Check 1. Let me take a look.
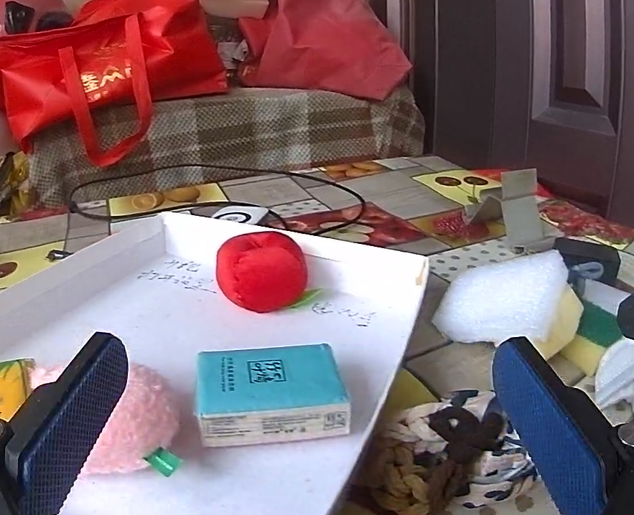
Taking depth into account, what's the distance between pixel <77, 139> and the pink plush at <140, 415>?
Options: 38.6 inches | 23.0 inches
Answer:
23.0 inches
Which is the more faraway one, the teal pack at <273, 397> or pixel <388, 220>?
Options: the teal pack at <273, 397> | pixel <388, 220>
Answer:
pixel <388, 220>
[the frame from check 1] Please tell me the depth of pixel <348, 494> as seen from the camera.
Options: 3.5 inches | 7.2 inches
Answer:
7.2 inches
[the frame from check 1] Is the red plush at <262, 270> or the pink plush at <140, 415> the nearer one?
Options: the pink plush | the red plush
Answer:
the pink plush
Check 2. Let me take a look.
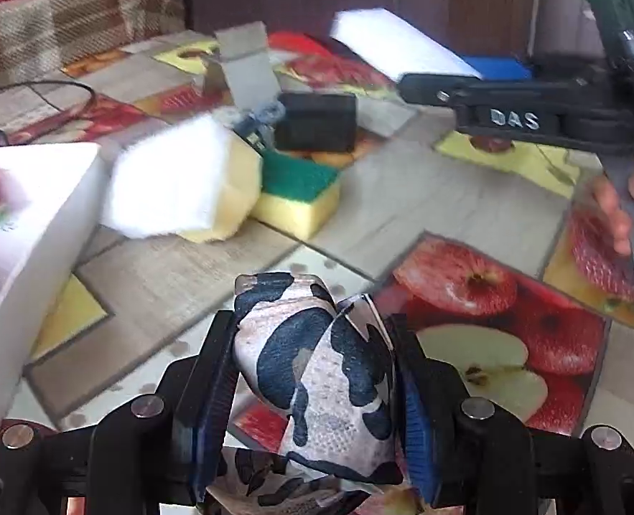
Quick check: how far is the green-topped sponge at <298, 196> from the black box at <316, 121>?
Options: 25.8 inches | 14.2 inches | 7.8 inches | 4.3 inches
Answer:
4.3 inches
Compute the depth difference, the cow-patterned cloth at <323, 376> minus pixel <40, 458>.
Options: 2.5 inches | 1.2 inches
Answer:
1.2 inches
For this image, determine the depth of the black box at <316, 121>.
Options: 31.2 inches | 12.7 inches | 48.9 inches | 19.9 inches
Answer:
12.7 inches
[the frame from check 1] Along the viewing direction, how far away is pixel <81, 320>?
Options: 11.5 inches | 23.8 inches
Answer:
11.5 inches
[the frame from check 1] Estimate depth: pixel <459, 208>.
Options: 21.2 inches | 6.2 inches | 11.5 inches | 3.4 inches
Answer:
21.2 inches
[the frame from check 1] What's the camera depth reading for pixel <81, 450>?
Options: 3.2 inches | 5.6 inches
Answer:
3.2 inches
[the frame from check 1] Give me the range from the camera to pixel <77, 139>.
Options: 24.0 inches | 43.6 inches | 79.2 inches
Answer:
24.0 inches
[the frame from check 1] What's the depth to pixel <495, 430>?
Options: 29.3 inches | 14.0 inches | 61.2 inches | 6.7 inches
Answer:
6.7 inches
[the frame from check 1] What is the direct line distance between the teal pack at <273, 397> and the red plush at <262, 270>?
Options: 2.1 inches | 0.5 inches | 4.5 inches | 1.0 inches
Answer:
4.5 inches
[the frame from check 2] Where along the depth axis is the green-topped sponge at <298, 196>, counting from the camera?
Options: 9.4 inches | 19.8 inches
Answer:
9.4 inches
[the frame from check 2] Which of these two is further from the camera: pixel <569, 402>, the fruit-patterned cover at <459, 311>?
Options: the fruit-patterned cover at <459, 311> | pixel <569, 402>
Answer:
the fruit-patterned cover at <459, 311>
